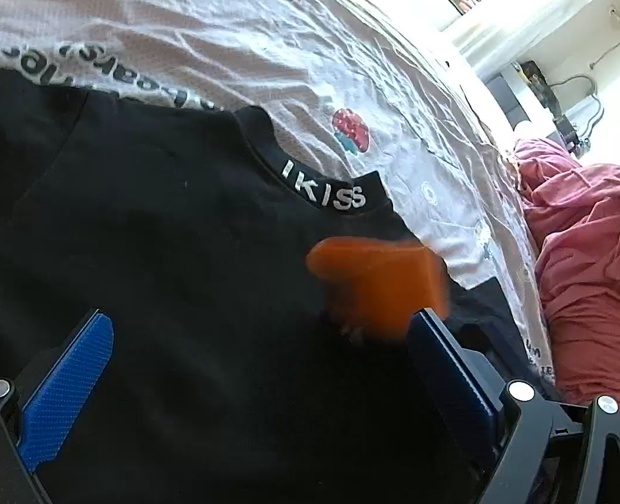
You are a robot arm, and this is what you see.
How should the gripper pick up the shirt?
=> Pinch a small fold of the fabric gently and lift slowly so it doesn't snag or drag the sheet.
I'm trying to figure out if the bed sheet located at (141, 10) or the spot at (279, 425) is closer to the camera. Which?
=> the spot at (279, 425)
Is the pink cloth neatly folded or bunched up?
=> Bunched up
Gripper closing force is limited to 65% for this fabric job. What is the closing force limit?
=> 65%
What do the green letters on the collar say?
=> The letters on the collar are white, not green, and they read "IKISS".
